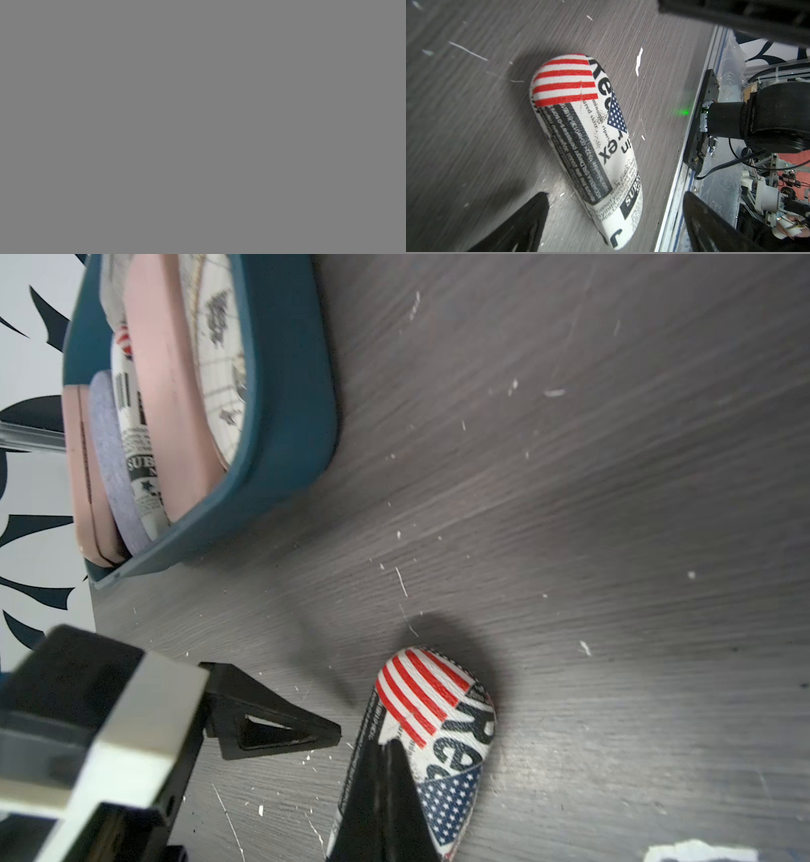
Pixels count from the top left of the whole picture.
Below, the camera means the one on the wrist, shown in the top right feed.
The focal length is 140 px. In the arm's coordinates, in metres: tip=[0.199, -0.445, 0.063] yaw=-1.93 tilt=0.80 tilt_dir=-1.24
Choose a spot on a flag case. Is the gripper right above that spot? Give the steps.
Flag case: pixel (585, 135)
Spot straight below the gripper: (606, 197)
Error right in the image ≈ -0.017 m
Error up in the image ≈ 0.042 m
Image right, in the arm's axes = (cos(yaw), sin(yaw)) = (cos(-1.93), sin(-1.93)) = (-0.352, -0.936)
Image up, in the arm's axes = (-sin(yaw), cos(yaw)) = (0.936, -0.352)
Move = error right × image right + error up × image up = -0.017 × (-0.352, -0.936) + 0.042 × (0.936, -0.352) = (0.045, 0.001) m
New position = tip + move = (0.199, -0.445) + (0.045, 0.001) = (0.244, -0.444) m
Length of the move = √(0.045² + 0.001²) = 0.045 m
Lined up (within 0.02 m)? 0.045 ≥ 0.02, so no
